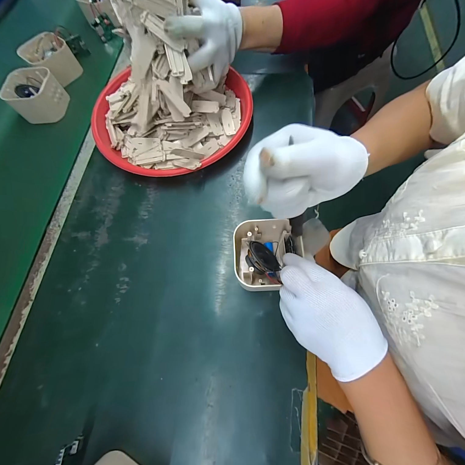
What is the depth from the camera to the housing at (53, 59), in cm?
50.1
